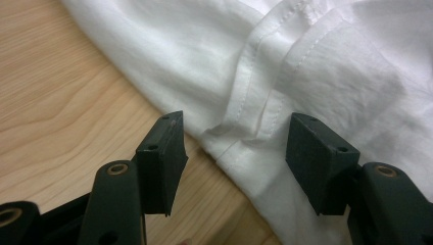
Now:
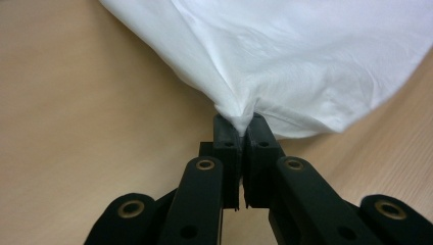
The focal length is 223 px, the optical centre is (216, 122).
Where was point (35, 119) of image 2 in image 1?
out of view
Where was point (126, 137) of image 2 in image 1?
[51, 164]
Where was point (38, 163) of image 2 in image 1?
out of view
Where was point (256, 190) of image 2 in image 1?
on the gripper
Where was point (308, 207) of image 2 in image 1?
on the gripper
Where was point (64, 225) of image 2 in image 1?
out of view
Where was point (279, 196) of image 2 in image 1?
on the gripper
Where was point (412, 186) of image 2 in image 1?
out of view
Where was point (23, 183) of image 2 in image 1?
out of view
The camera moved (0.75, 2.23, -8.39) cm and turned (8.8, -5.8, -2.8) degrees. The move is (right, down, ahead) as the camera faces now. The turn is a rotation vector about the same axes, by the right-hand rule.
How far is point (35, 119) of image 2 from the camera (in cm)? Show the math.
Same point in image 1: out of view, so can't triangulate
Depth by eye ~ 21.0 cm
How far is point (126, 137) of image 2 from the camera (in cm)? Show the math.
Same point in image 1: (51, 164)
Lens distortion: small
Corrected for the turn = (51, 164) rotated by (-8.8, 5.8, 2.8) degrees = (76, 189)
Parallax in y = 189 - 137 = 52 px
Pixels from centre = 189 - 122 = 67 px
Depth = (focal length * move down - pixels from centre * move ahead) / parallax = (223 * 2.23 - 67 * (-8.39)) / 52 = (497.29 - (-562.13)) / 52 = 1059.42 / 52 = 20.4 cm
